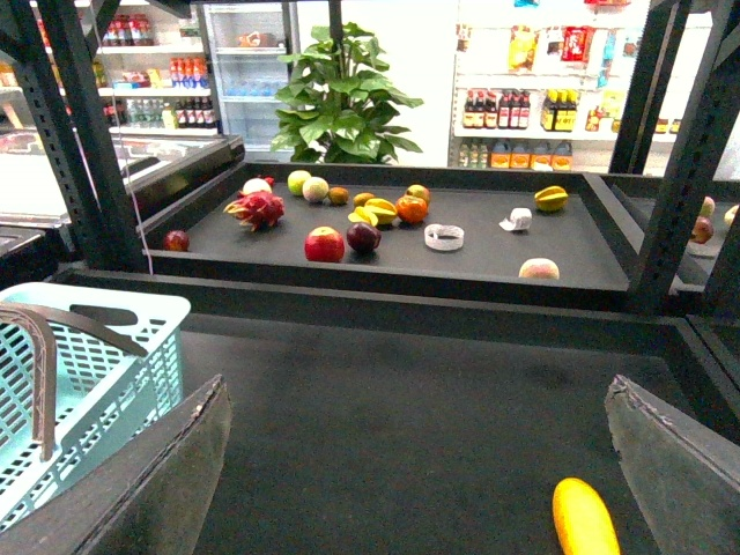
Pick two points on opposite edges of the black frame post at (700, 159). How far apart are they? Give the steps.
Real size ≈ 6.0 cm
Endpoints: (673, 151), (717, 165)
Size in pixels = √((717 - 673)² + (165 - 151)²) = 46 px
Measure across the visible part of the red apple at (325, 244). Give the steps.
Real size ≈ 9.2 cm
Endpoints: (304, 244), (343, 244)
Size in pixels = 343 - 304 = 39 px
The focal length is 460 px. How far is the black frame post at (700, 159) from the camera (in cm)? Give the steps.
Depth = focal length · real size / size in pixels = 460 · 6.0 / 46 = 60.0 cm
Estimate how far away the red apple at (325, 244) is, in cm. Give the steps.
Depth = focal length · real size / size in pixels = 460 · 9.2 / 39 = 108.5 cm
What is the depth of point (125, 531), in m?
0.065
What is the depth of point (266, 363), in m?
0.777
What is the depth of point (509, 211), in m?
1.338
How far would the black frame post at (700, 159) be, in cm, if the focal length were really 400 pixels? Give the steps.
Depth = focal length · real size / size in pixels = 400 · 6.0 / 46 = 52.2 cm
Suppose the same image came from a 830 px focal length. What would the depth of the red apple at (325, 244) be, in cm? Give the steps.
Depth = focal length · real size / size in pixels = 830 · 9.2 / 39 = 195.8 cm
